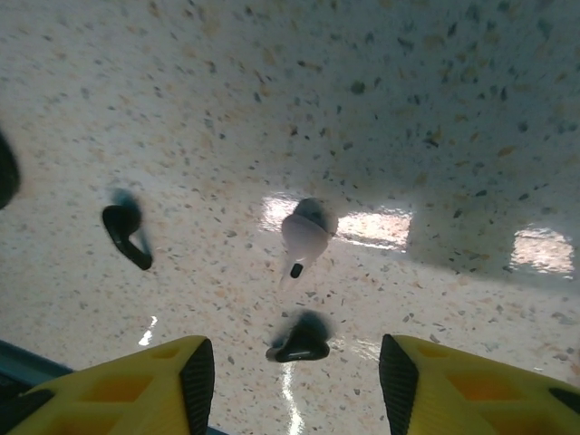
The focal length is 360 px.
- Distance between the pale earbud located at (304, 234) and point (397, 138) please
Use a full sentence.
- Point (397, 138) lies at a distance from the pale earbud located at (304, 234) of about 4.2 cm.
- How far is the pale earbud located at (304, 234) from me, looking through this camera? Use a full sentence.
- From the viewpoint of this photo, the pale earbud located at (304, 234) is 11.7 cm away.
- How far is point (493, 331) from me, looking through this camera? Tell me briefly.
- From the lens, point (493, 331) is about 11.1 cm away.
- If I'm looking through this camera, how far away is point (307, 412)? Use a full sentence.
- In this image, the depth of point (307, 412) is roughly 16.7 cm.
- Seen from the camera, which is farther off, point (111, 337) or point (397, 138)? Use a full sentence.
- In terms of distance to the camera, between point (111, 337) and point (397, 138) the larger belongs to point (111, 337).
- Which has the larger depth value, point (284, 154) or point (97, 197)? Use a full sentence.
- In this photo, of point (284, 154) and point (97, 197), the more distant one is point (97, 197).
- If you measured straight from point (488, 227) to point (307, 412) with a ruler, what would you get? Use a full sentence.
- A string stretched from point (488, 227) to point (307, 412) would measure 12.2 cm.
